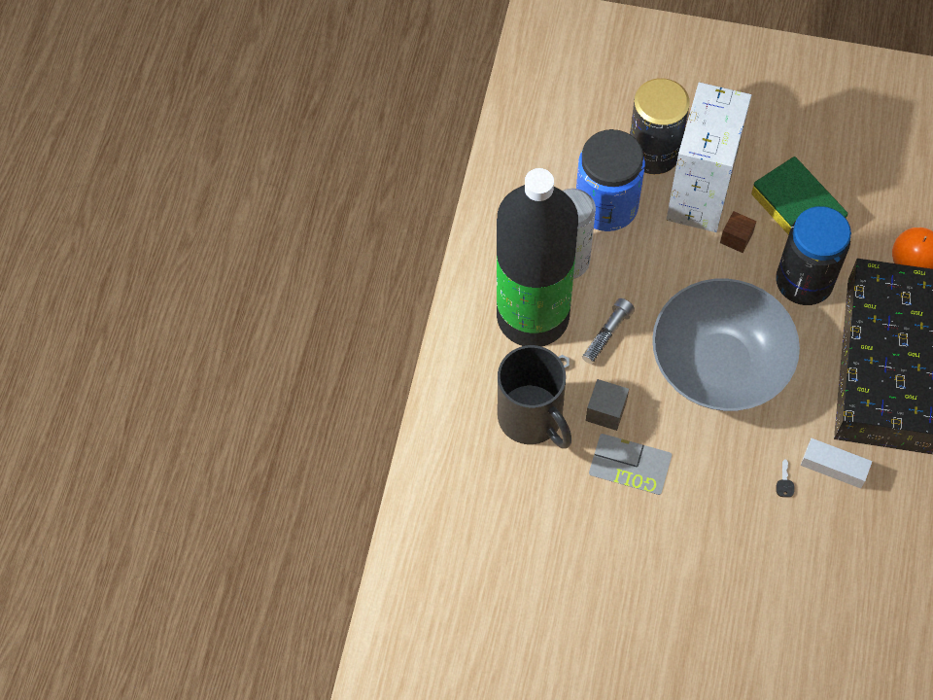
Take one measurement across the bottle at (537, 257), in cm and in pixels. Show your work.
Physical span ~ 8.5 cm
Edge pixels: (497, 257), (574, 257)
Span in the image = 574 - 497 = 77 px
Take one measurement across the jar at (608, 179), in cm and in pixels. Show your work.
Physical span ~ 7.7 cm
Edge pixels: (577, 175), (641, 185)
Span in the image = sqrt((641 - 577)**2 + (185 - 175)**2) = 65 px
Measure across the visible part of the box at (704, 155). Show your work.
Physical span ~ 6.4 cm
Edge pixels: (679, 150), (734, 163)
Span in the image = sqrt((734 - 679)**2 + (163 - 150)**2) = 57 px
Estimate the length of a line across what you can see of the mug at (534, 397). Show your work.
Physical span ~ 7.3 cm
Edge pixels: (498, 397), (564, 397)
Span in the image = 564 - 498 = 66 px
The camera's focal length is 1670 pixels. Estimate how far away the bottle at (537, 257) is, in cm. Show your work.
Depth = focal length * physical span / span in the image = 1670 * 8.5 / 77 = 184.4 cm
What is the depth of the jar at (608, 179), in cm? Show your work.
Depth = focal length * physical span / span in the image = 1670 * 7.7 / 65 = 197.8 cm
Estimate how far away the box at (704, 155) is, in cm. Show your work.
Depth = focal length * physical span / span in the image = 1670 * 6.4 / 57 = 187.5 cm
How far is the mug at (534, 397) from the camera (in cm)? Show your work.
Depth = focal length * physical span / span in the image = 1670 * 7.3 / 66 = 184.7 cm
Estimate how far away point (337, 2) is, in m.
3.186
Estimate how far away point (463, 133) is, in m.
3.056
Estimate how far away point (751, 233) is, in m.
2.036
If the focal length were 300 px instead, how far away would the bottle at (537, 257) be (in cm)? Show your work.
Depth = focal length * physical span / span in the image = 300 * 8.5 / 77 = 33.1 cm
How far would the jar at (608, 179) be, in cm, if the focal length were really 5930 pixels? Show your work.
Depth = focal length * physical span / span in the image = 5930 * 7.7 / 65 = 702.5 cm
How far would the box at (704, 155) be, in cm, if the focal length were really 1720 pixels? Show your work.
Depth = focal length * physical span / span in the image = 1720 * 6.4 / 57 = 193.1 cm
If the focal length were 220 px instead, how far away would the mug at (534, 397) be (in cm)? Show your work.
Depth = focal length * physical span / span in the image = 220 * 7.3 / 66 = 24.3 cm
